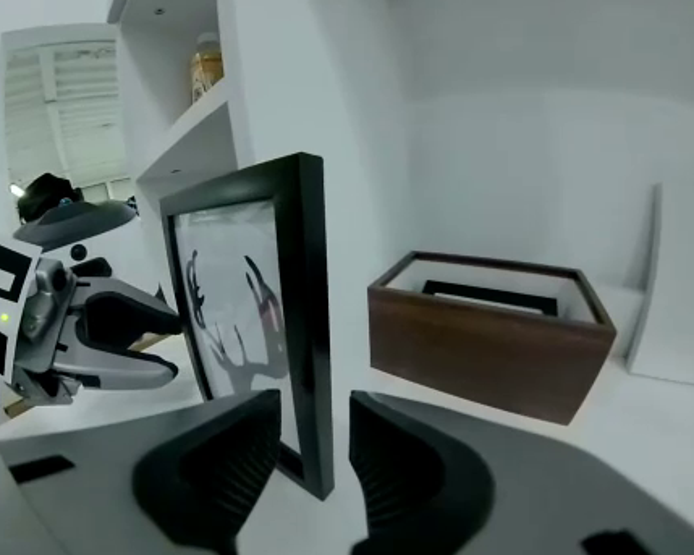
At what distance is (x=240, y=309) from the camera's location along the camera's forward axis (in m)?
0.132

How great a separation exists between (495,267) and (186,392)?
37.2 cm

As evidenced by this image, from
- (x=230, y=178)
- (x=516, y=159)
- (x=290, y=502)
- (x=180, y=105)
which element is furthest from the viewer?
(x=180, y=105)

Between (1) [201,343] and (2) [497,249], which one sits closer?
(1) [201,343]

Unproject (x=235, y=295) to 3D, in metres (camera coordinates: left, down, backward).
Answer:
(0.064, 0.010, -0.131)

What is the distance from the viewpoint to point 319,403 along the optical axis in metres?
0.111

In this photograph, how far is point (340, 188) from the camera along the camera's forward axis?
6.74 inches

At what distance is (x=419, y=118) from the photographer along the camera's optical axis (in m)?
0.272

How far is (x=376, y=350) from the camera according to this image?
9.69 inches

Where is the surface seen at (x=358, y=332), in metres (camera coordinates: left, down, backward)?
(-0.011, 0.051, -0.225)

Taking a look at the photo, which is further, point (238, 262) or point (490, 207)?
point (490, 207)

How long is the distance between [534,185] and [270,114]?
0.277m

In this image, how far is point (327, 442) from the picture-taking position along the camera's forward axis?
0.405 feet

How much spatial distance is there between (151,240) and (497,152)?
0.459 meters

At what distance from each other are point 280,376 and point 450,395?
0.554 ft

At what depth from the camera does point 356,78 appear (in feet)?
0.545

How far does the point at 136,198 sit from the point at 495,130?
1.504 feet

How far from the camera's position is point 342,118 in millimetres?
160

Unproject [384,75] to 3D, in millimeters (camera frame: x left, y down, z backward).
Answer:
(-42, -198, -201)

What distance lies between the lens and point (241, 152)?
0.110 m

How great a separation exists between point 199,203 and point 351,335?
0.161 metres

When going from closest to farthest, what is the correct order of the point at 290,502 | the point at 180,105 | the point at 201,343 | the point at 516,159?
the point at 290,502 < the point at 201,343 < the point at 516,159 < the point at 180,105
